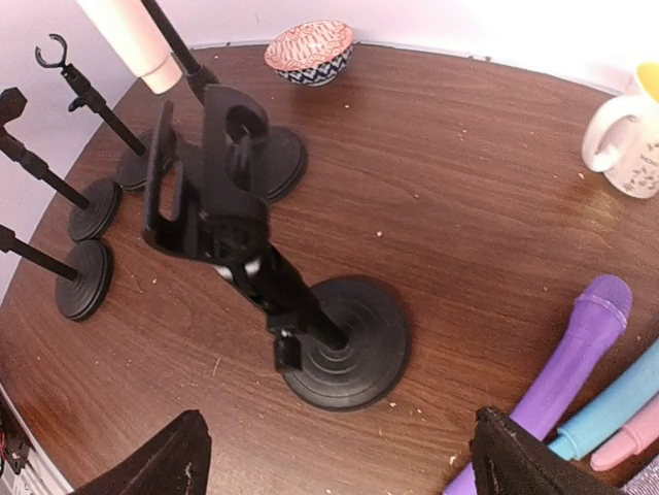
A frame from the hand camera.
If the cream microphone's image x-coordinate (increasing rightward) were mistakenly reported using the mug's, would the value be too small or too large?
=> too large
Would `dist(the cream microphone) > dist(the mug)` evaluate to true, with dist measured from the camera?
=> no
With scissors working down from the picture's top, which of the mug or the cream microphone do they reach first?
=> the cream microphone
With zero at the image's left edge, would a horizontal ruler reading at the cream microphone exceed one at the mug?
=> no
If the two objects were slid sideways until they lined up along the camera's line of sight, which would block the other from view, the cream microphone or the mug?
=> the cream microphone
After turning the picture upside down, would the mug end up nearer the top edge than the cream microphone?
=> yes
